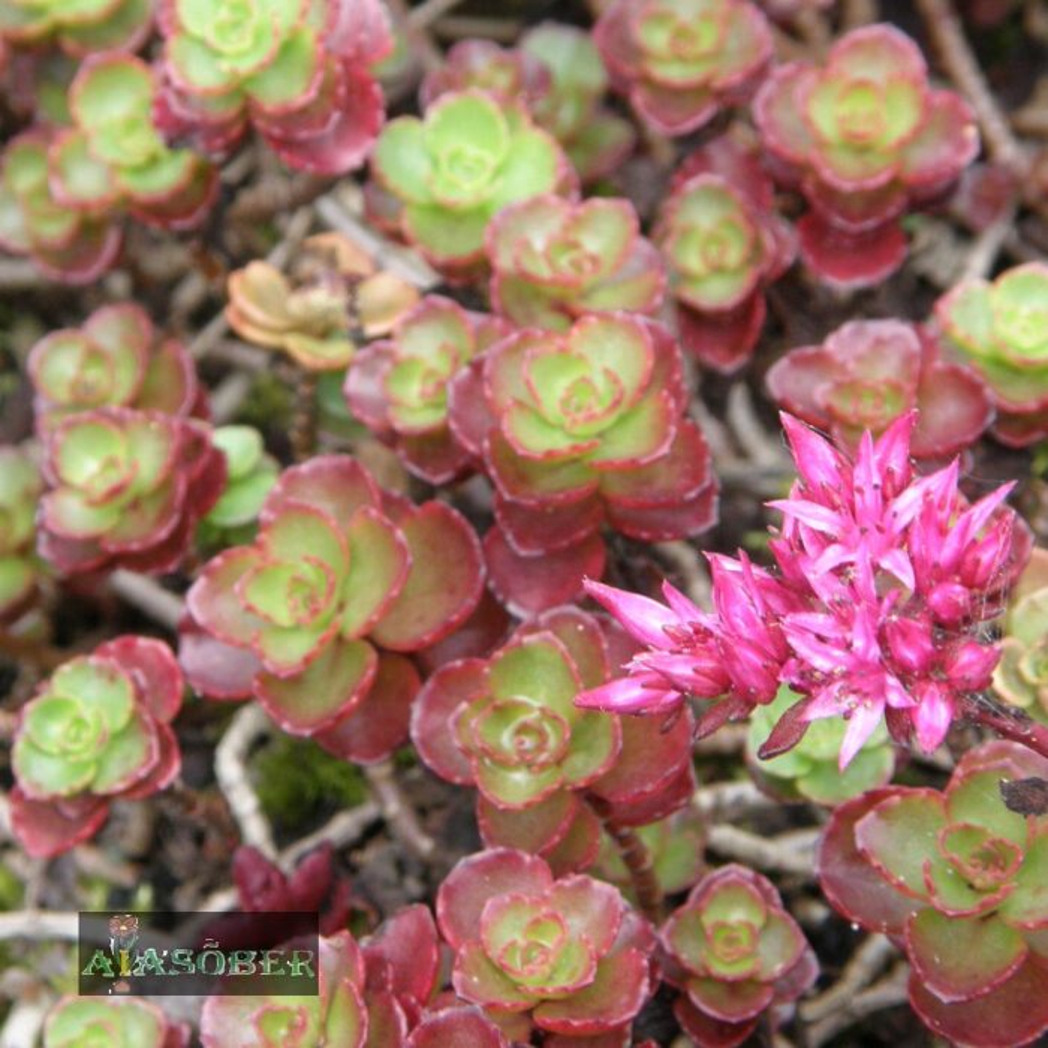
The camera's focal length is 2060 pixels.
Question: is the pink flower cluster over 2 centimeters wide
Yes or no?
Answer: yes

Question: will need to grip the rosette of leaves at 331,605, how wide is it
Report lengths in centimetres.
Answer: 2.8

Question: Please give distance of the rosette of leaves at 331,605 from the plant stem at 632,861. Report lengths in centimetres.
Answer: 3.9

Question: Which object has the greater depth, the pink flower cluster or the plant stem at 632,861?
Answer: plant stem

Question: what is distance of the rosette of leaves at 331,605 to the camera
Report lengths in centimetres.
Answer: 20.4

Question: how wide the plant stem at 632,861 is? Report lengths in centimetres.
Answer: 0.3

